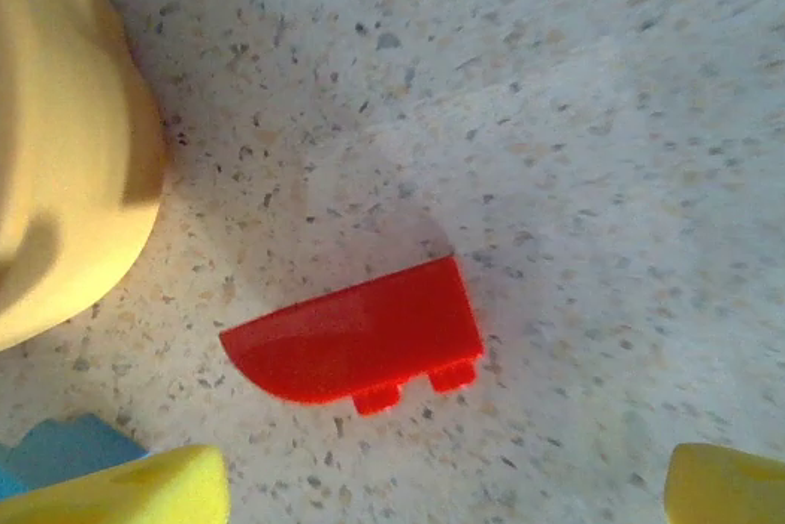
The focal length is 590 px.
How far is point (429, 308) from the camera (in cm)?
10.8
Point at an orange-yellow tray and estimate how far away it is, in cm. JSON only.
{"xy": [47, 190], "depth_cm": 8.7}
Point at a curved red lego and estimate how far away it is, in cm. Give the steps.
Location: (352, 336)
Edges: (256, 385), (474, 315)
Size in the image = √((474 - 256)² + (385 - 315)²) = 229 px
Physical size ≈ 4.3 cm
Depth = focal length · physical size / size in the image = 590 · 4.3 / 229 = 11.1 cm
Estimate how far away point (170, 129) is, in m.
0.14
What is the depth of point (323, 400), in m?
0.11
